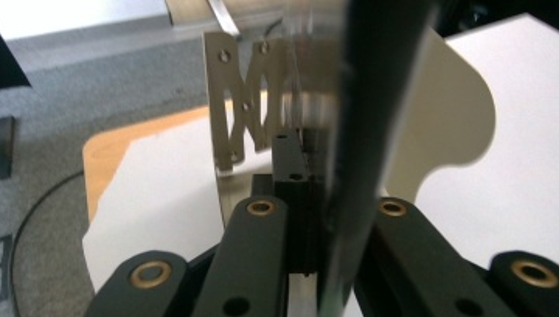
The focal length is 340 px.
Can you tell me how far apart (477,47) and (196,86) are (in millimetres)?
1163

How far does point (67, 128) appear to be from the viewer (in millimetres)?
1300

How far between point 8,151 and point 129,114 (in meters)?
0.420

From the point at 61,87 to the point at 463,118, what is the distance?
5.315 ft

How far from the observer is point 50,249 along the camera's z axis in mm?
1006

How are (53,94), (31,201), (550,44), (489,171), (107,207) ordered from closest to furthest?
(107,207)
(489,171)
(550,44)
(31,201)
(53,94)

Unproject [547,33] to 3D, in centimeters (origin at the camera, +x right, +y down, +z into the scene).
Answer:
(45.9, -21.4, 56.6)

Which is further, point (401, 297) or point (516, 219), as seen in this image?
point (516, 219)

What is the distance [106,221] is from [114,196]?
29mm

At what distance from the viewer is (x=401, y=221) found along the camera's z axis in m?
0.074

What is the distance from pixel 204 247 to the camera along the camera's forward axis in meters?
0.318

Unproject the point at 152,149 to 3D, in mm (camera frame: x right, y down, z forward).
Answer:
(-145, -10, 390)

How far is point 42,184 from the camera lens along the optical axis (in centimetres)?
114.7

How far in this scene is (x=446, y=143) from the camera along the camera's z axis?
0.256m

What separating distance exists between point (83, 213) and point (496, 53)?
1.170 meters

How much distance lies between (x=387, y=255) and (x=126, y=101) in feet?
4.937

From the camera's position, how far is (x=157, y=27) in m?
1.685

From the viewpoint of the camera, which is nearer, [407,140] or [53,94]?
[407,140]

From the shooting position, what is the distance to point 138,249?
1.030 feet

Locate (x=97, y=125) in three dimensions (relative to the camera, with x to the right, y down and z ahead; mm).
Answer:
(-706, -129, 1316)

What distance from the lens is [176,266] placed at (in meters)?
0.063

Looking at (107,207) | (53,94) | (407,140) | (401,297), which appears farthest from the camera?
(53,94)

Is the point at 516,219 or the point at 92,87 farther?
the point at 92,87
